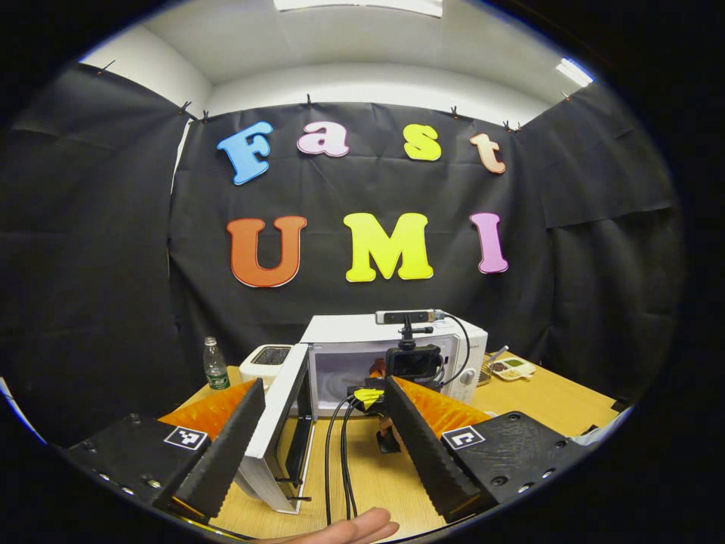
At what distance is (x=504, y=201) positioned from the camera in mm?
933

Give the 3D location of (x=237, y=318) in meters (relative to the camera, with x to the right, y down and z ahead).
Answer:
(-0.444, 0.191, 0.768)

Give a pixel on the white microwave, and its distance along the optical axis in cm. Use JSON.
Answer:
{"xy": [344, 330], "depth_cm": 52.5}

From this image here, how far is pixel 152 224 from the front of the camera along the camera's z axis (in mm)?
601

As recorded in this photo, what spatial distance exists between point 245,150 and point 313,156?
0.294m

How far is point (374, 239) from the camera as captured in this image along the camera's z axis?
89.3 centimetres

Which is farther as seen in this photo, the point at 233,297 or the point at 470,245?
the point at 470,245

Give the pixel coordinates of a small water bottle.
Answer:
(216, 366)

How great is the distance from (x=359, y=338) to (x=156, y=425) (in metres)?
0.424

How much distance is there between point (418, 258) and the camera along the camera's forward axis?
2.953 feet

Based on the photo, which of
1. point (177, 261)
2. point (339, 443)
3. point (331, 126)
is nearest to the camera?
point (339, 443)

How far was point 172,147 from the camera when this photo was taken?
634 millimetres

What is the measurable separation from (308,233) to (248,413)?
81.2cm

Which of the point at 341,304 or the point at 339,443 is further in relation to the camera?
the point at 341,304

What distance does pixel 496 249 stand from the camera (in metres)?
0.915

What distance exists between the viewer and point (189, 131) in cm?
71.5

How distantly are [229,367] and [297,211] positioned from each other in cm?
70.1

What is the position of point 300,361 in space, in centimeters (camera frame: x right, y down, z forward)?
(-9.7, 16.5, 35.7)

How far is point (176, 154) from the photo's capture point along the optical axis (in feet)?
2.173

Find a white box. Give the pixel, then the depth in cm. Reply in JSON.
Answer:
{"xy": [270, 358], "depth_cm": 51.0}
